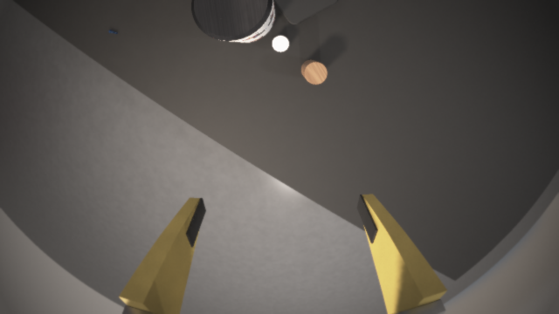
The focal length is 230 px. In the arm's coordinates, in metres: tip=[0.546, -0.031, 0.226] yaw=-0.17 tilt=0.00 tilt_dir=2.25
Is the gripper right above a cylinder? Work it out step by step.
Cylinder: at (314, 71)
Where the gripper would land: (279, 103)
Error right in the image ≈ 0.041 m
Error up in the image ≈ 0.050 m
Image right, in the arm's axes = (cos(yaw), sin(yaw)) = (cos(-0.17), sin(-0.17)) = (0.986, -0.169)
Image up, in the arm's axes = (-sin(yaw), cos(yaw)) = (0.169, 0.986)
Move = error right * image right + error up * image up = 0.041 * (0.986, -0.169) + 0.050 * (0.169, 0.986) = (0.049, 0.042) m
Target = tip + move = (0.546, -0.031) + (0.049, 0.042) = (0.595, 0.011) m
Length of the move = sqrt(0.049^2 + 0.042^2) = 0.065 m
Lined up (within 0.02 m)? 0.065 >= 0.02, so no
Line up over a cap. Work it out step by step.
Cap: at (280, 44)
Where the gripper would land: (279, 103)
Error right in the image ≈ 0.003 m
Error up in the image ≈ 0.084 m
Image right, in the arm's axes = (cos(yaw), sin(yaw)) = (cos(-0.17), sin(-0.17)) = (0.986, -0.169)
Image up, in the arm's axes = (-sin(yaw), cos(yaw)) = (0.169, 0.986)
Move = error right * image right + error up * image up = 0.003 * (0.986, -0.169) + 0.084 * (0.169, 0.986) = (0.017, 0.082) m
Target = tip + move = (0.546, -0.031) + (0.017, 0.082) = (0.563, 0.051) m
Length of the move = sqrt(0.017^2 + 0.082^2) = 0.084 m
Lined up already (within 0.02 m)? 0.084 >= 0.02, so no
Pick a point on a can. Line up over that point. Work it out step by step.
Can: at (234, 18)
Where the gripper would land: (279, 103)
Error right in the image ≈ -0.037 m
Error up in the image ≈ 0.108 m
Image right, in the arm's axes = (cos(yaw), sin(yaw)) = (cos(-0.17), sin(-0.17)) = (0.986, -0.169)
Image up, in the arm's axes = (-sin(yaw), cos(yaw)) = (0.169, 0.986)
Move = error right * image right + error up * image up = -0.037 * (0.986, -0.169) + 0.108 * (0.169, 0.986) = (-0.018, 0.113) m
Target = tip + move = (0.546, -0.031) + (-0.018, 0.113) = (0.528, 0.082) m
Length of the move = sqrt((-0.018)^2 + 0.113^2) = 0.114 m
Lined up already (within 0.02 m)? 0.114 >= 0.02, so no
